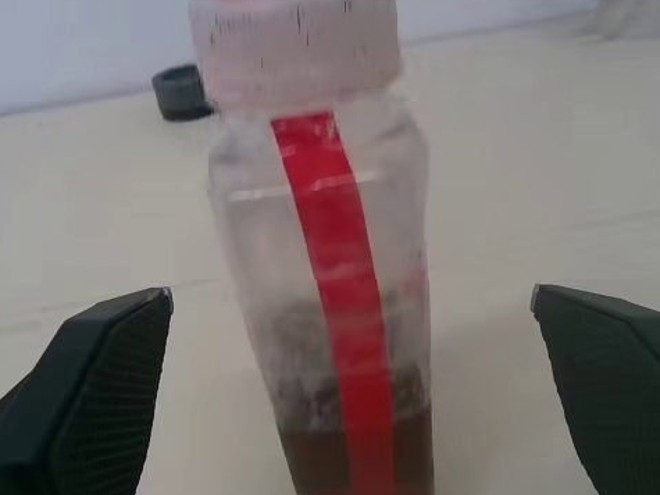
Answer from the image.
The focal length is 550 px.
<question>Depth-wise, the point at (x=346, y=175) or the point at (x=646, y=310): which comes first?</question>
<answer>the point at (x=646, y=310)</answer>
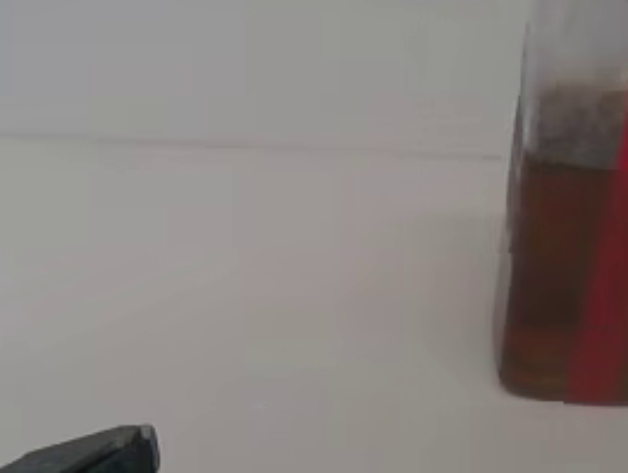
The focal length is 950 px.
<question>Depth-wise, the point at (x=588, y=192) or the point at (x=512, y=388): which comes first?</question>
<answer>the point at (x=588, y=192)</answer>
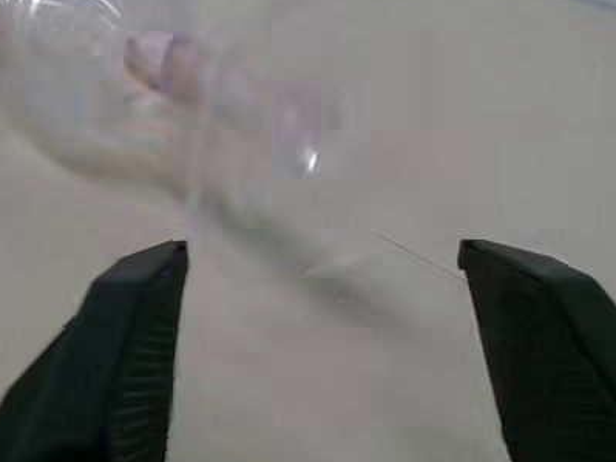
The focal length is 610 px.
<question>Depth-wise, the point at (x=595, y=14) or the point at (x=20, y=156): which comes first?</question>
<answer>the point at (x=20, y=156)</answer>
